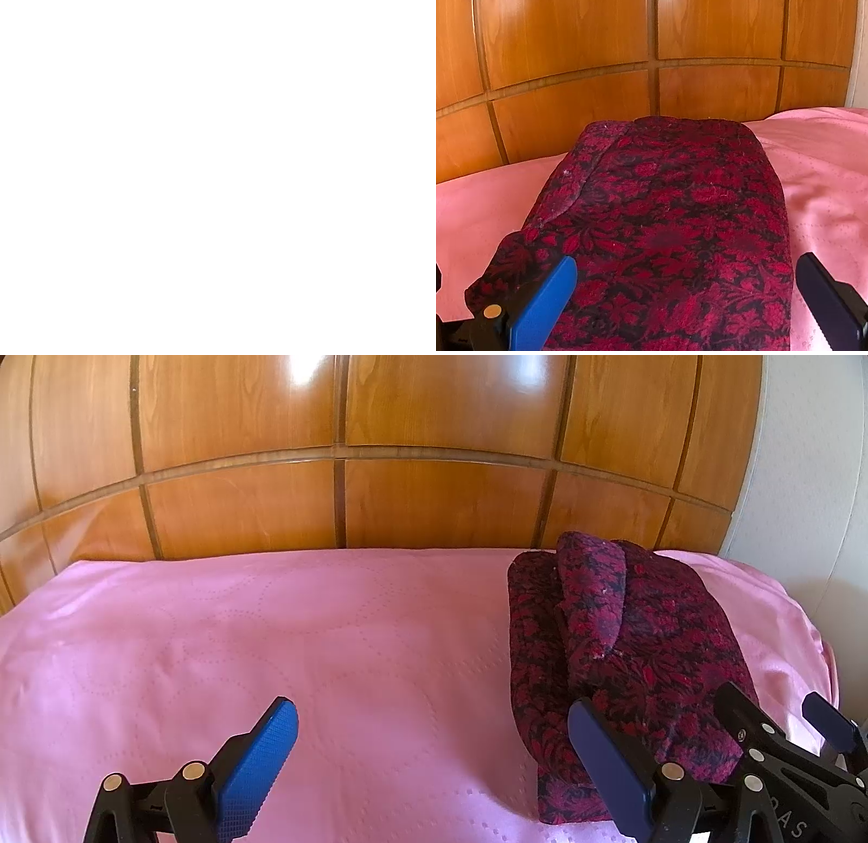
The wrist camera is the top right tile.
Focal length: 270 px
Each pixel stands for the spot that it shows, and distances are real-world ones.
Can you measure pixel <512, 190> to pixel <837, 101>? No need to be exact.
122 cm

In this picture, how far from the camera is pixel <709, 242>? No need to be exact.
16 cm

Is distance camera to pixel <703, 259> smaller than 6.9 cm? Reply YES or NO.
NO

